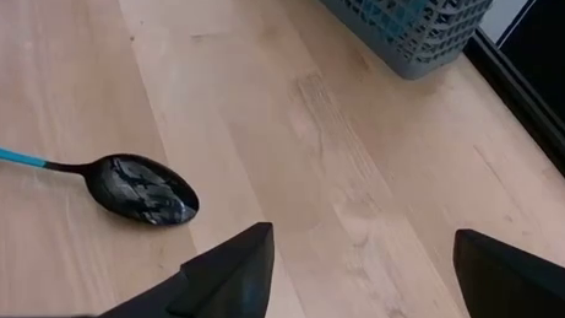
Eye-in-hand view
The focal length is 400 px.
Q: Which side of the spoon near <136, 187> do I nudge, right or left, so it ends up farther from the middle of the image?
A: left
B: right
A: B
Q: After a horizontal flip of this photo, the gripper would be on which side of the spoon near <136, 187>: right or left?
A: right
B: left
A: B
